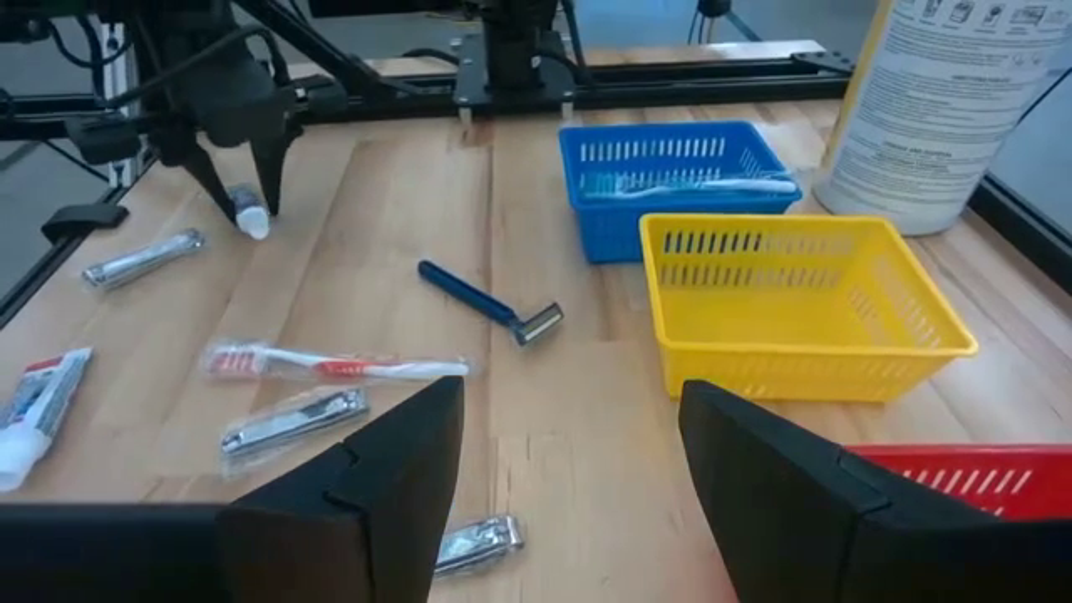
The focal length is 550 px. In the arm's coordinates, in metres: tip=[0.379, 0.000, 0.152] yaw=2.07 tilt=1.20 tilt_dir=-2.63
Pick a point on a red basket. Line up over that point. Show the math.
Red basket: at (1010, 479)
Going straight down, the gripper lands: below the image
Gap right in the image ≈ 0.186 m
Gap up in the image ≈ 0.050 m
Image right, in the arm's axes = (cos(yaw), sin(yaw)) = (cos(2.07), sin(2.07)) = (-0.479, 0.878)
Image up, in the arm's axes = (-sin(yaw), cos(yaw)) = (-0.878, -0.479)
Move = gap right * image right + gap up * image up = 0.186 * (-0.479, 0.878) + 0.050 * (-0.878, -0.479) = (-0.133, 0.139) m
New position = tip + move = (0.379, 0.000) + (-0.133, 0.139) = (0.246, 0.139) m
Distance to move = sqrt((-0.133)^2 + 0.139^2) = 0.192 m
Lined up to begin with (within 0.02 m)? 0.192 >= 0.02, so no
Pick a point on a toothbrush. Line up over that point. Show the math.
Toothbrush: at (237, 359)
Going straight down, the gripper lands: below the image
Gap right in the image ≈ -0.199 m
Gap up in the image ≈ 0.160 m
Image right, in the arm's axes = (cos(yaw), sin(yaw)) = (cos(2.07), sin(2.07)) = (-0.479, 0.878)
Image up, in the arm's axes = (-sin(yaw), cos(yaw)) = (-0.878, -0.479)
Move = gap right * image right + gap up * image up = -0.199 * (-0.479, 0.878) + 0.160 * (-0.878, -0.479) = (-0.045, -0.251) m
New position = tip + move = (0.379, 0.000) + (-0.045, -0.251) = (0.334, -0.251) m
Distance to move = sqrt((-0.045)^2 + (-0.251)^2) = 0.255 m
Lined up to begin with (within 0.02 m)? 0.255 >= 0.02, so no
